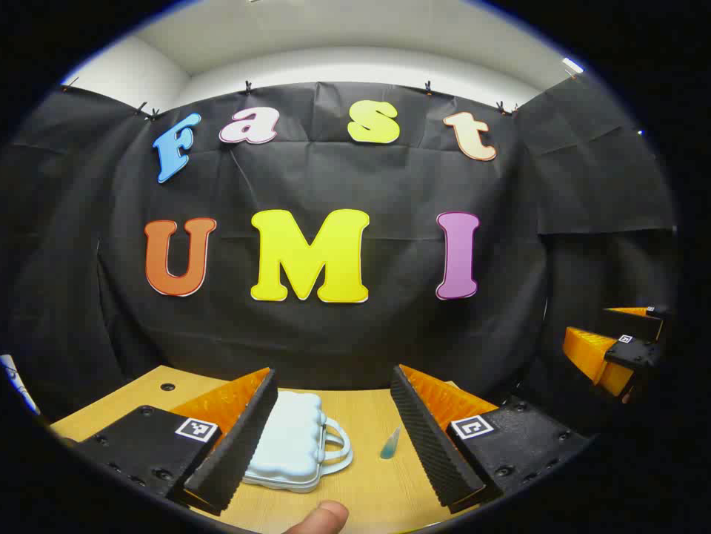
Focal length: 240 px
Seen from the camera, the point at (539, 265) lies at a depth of 0.632m.
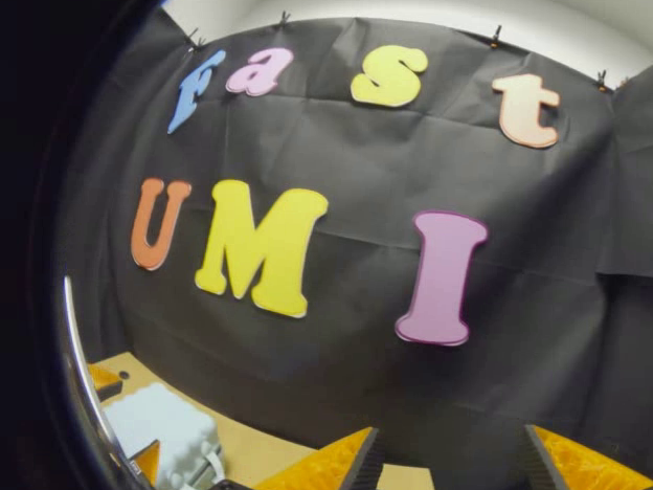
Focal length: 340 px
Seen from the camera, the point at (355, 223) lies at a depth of 0.786m.
